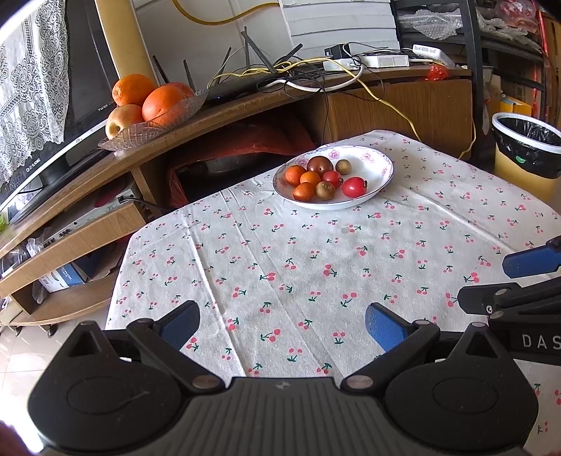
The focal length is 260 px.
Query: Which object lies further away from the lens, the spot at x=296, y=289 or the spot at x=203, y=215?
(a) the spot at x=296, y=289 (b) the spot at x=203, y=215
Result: b
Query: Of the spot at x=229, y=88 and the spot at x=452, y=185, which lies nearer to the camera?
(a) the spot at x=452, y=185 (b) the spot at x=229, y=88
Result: a
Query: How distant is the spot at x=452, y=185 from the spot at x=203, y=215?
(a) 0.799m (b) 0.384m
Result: b
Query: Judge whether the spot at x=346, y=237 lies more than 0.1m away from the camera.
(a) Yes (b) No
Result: a
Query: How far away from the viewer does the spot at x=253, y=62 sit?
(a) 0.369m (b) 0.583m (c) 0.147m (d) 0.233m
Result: b
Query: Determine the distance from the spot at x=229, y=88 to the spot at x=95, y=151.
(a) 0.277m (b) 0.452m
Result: b
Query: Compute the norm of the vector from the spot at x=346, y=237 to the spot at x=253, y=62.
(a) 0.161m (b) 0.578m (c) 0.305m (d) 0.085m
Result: b
